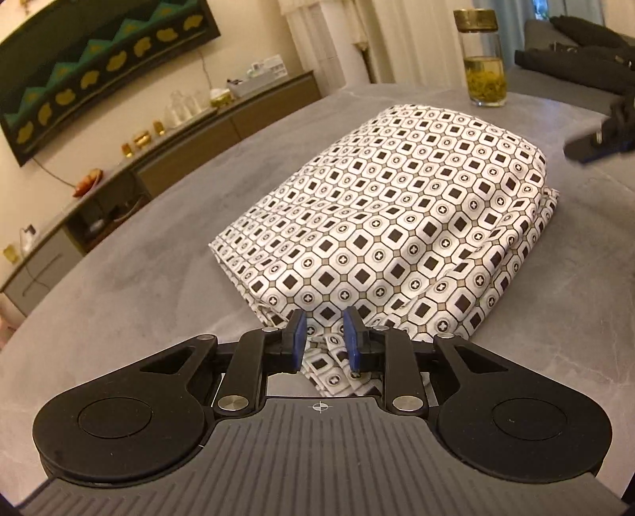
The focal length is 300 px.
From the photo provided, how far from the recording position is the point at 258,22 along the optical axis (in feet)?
5.058

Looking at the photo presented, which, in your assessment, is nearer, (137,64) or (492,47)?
(492,47)

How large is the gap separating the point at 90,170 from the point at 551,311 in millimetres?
2029

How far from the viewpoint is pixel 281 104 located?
5.103 ft

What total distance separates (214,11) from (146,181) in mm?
1203

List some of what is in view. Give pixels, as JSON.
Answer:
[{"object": "glass jar", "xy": [482, 60]}, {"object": "grey table", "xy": [139, 278]}, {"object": "folded patterned garment", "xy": [381, 222]}]

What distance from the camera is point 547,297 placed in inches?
5.64

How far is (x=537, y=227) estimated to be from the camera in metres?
0.170

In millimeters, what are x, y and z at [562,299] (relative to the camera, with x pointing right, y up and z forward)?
(145, -29, 137)

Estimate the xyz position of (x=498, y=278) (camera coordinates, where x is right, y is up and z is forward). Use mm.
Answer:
(104, -16, 157)

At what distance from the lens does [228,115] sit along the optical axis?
1418 mm

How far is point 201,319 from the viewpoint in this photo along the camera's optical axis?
212mm

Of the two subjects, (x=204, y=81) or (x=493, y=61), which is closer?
(x=493, y=61)

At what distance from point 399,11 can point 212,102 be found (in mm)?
1266

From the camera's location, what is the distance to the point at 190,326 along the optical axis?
209 mm

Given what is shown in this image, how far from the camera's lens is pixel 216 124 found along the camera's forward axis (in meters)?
1.398

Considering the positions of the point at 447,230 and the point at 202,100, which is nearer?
the point at 447,230

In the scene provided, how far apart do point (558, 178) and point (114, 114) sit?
1.978m
